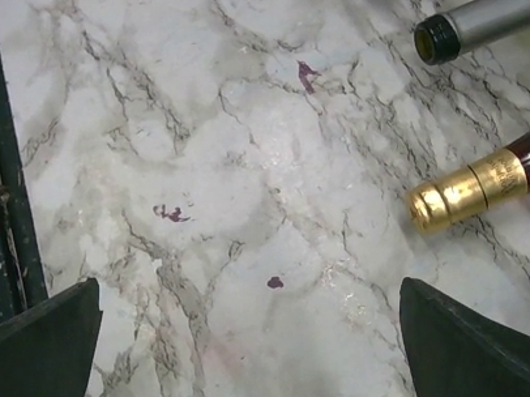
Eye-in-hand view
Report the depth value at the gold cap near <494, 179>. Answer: Approximately 0.284 metres.
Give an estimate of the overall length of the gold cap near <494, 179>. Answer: Approximately 0.066 metres.
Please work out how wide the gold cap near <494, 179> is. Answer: Approximately 0.027 metres.
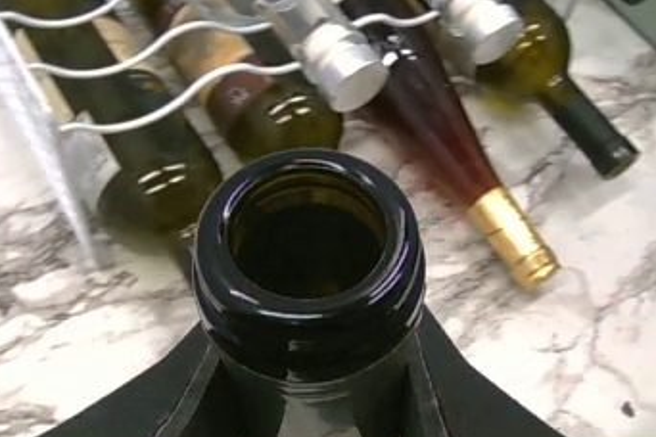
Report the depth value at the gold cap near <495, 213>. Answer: Approximately 0.468 metres.
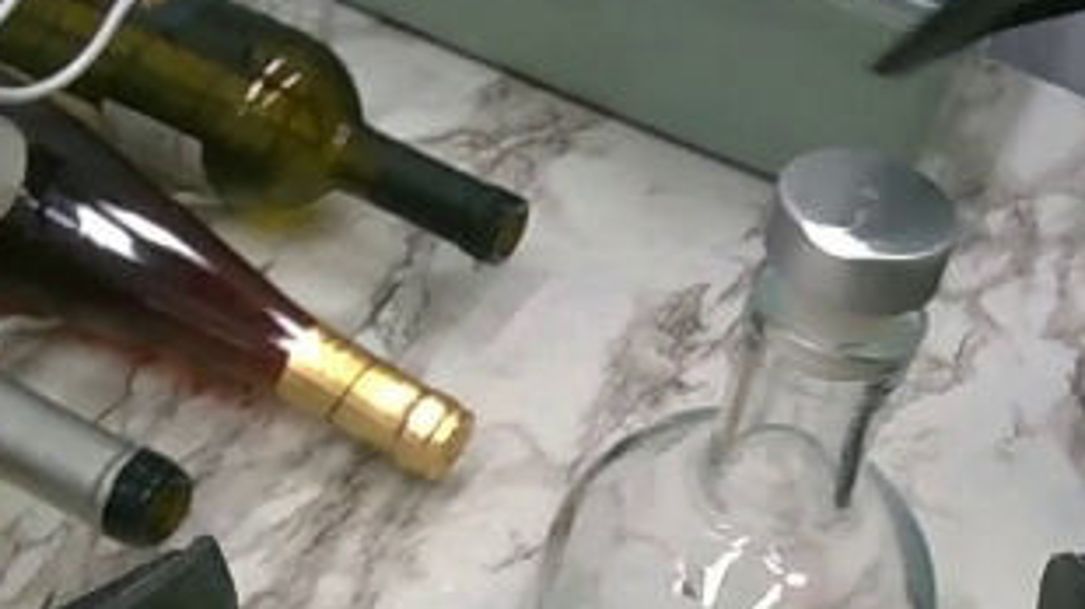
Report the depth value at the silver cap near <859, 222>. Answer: Approximately 0.234 metres.
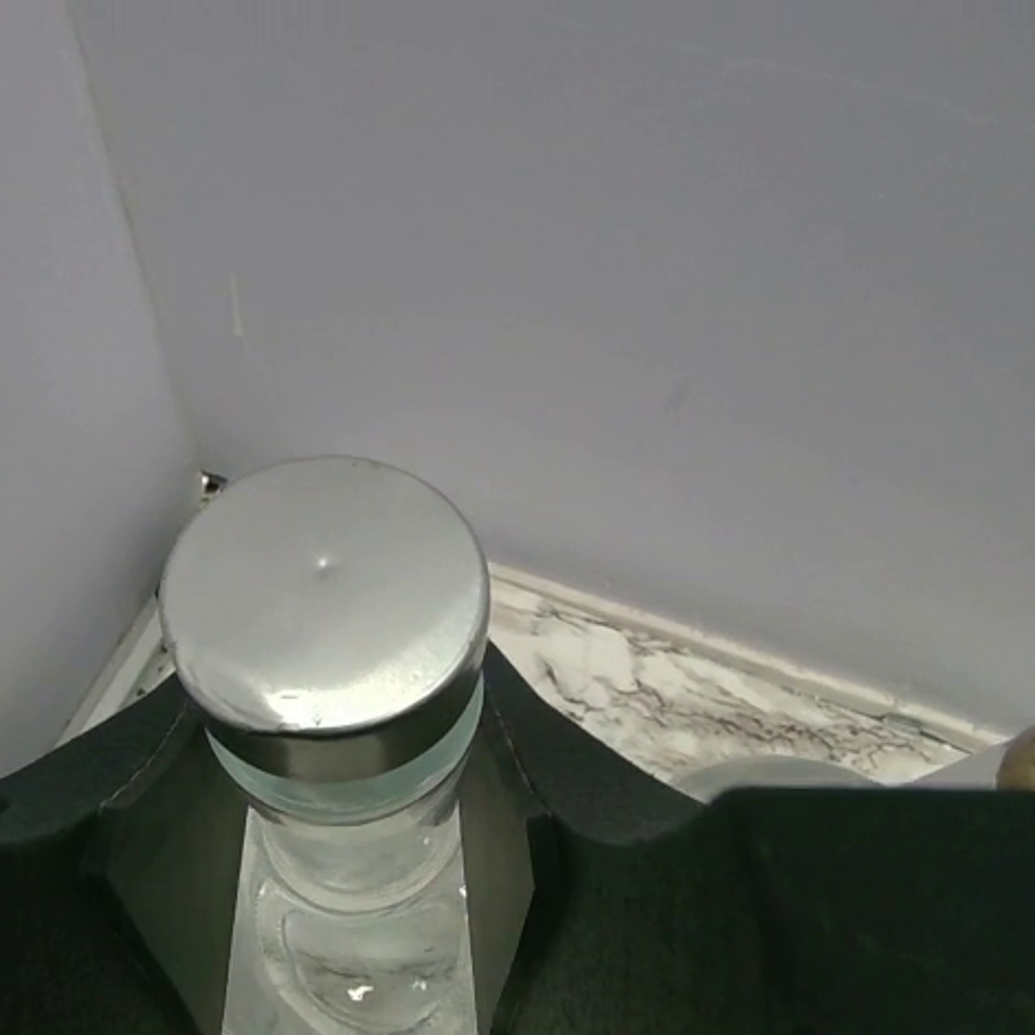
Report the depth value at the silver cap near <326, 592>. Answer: Approximately 0.084 metres.
